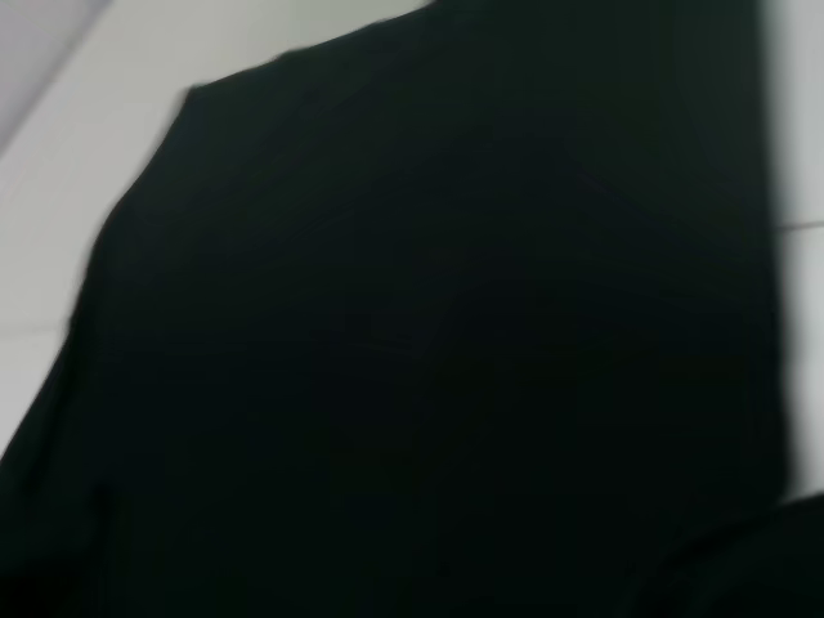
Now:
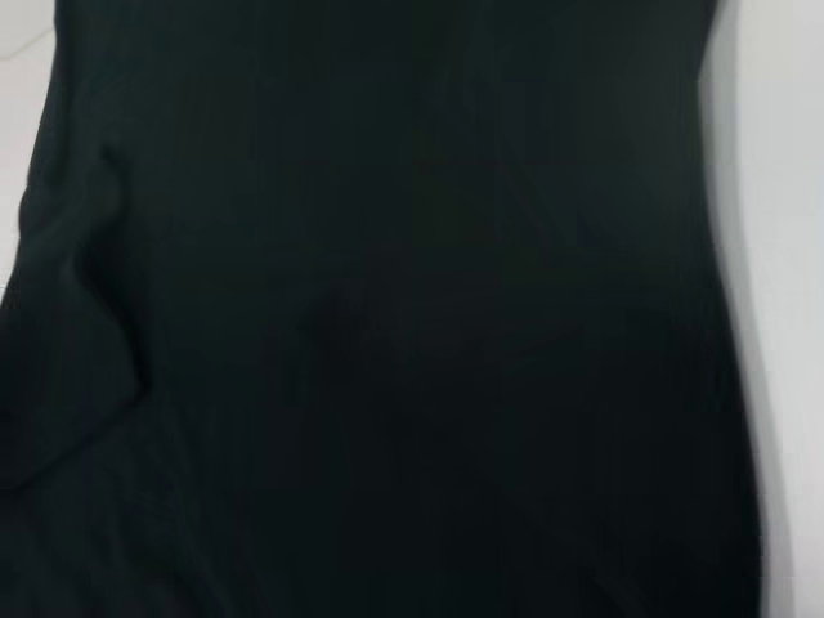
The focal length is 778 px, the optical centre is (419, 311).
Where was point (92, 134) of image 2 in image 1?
[68, 460]
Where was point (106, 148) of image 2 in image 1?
[79, 482]
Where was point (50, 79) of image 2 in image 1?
[40, 380]
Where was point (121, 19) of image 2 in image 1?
[133, 355]
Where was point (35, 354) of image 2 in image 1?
out of view
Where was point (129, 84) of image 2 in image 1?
[123, 424]
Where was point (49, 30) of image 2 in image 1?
[54, 328]
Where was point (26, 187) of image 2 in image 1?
out of view
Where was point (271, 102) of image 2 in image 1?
[266, 507]
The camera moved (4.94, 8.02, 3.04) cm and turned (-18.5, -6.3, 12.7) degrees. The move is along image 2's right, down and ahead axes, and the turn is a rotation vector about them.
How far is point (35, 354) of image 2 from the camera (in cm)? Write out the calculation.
Same point in image 1: out of view, so can't triangulate
Depth by eye ≈ 47.0 cm
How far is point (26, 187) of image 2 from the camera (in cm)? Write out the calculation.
Same point in image 1: out of view, so can't triangulate
Depth by eye ≈ 53.5 cm
